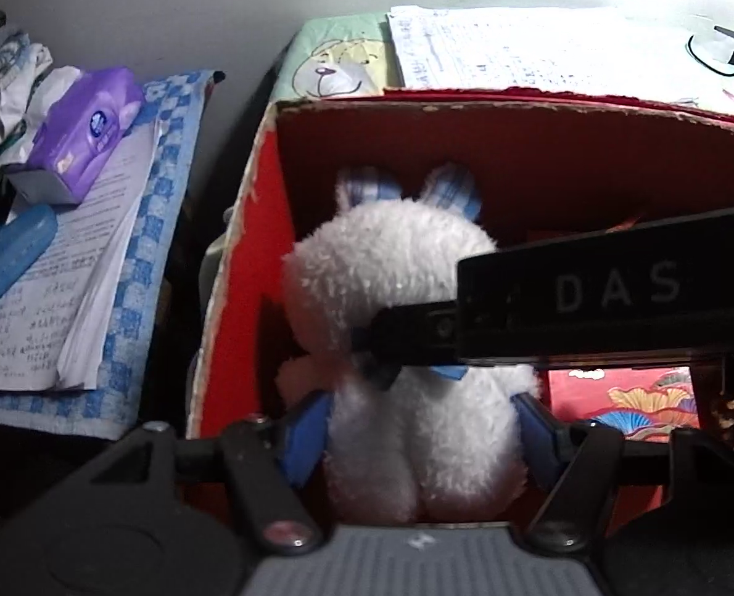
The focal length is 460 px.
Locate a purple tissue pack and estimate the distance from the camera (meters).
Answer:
[83,131], 0.360 meters

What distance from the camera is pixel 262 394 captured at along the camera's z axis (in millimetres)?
165

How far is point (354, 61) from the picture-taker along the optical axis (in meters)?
0.41

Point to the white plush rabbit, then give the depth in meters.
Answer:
(390, 258), 0.138 meters

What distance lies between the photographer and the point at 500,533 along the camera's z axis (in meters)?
0.06

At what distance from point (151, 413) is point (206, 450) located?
24.5 cm

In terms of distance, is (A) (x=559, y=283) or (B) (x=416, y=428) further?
(B) (x=416, y=428)

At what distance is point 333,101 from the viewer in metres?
0.18

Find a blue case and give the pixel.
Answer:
(3, 261)

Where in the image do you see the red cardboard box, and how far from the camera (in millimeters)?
(237,273), 149 millimeters

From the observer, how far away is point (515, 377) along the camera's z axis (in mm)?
138

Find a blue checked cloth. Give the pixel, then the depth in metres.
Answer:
(163, 187), 0.371 metres

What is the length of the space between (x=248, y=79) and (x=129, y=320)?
1.311 ft

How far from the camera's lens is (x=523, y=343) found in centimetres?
7.2

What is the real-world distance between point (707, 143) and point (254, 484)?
23.5cm

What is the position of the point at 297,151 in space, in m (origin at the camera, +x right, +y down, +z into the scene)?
(-0.032, -0.065, 0.197)

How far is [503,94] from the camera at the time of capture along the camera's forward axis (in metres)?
0.18

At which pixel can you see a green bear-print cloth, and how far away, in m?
(336, 63), 0.416 m

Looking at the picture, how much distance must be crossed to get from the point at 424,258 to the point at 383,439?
56 mm

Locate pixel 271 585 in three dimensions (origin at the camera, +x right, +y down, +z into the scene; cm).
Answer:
(-1.3, 3.7, 5.0)

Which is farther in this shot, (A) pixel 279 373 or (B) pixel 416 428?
(A) pixel 279 373

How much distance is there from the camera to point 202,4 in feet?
1.50

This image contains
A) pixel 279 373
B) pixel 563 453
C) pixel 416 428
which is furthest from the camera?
pixel 279 373
